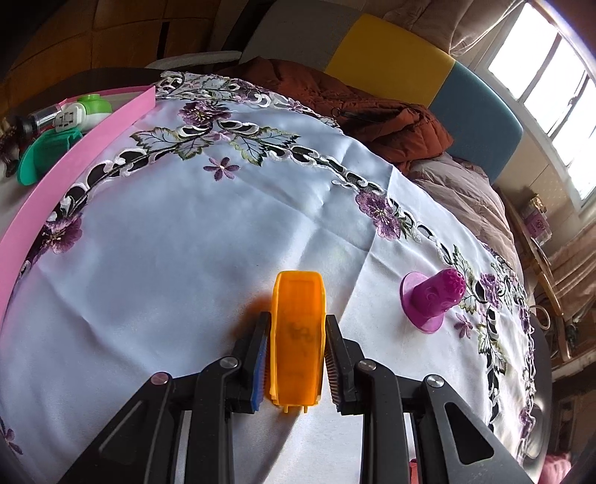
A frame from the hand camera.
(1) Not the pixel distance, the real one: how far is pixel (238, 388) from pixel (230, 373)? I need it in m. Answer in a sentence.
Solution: The straight-line distance between pixel (238, 388) and pixel (230, 373) is 0.006 metres.
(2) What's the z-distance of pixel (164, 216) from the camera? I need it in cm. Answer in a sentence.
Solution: The distance from the camera to pixel (164, 216) is 12.8 centimetres.
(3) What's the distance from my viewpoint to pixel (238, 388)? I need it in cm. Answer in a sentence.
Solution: The distance between the lens and pixel (238, 388) is 6.9 centimetres.
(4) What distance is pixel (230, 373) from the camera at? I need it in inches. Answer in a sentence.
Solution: Pixel (230, 373) is at a depth of 2.8 inches.
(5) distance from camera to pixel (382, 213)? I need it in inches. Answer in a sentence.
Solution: Along the camera's viewing axis, pixel (382, 213) is 8.4 inches out.
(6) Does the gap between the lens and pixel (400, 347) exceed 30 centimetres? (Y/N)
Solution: N
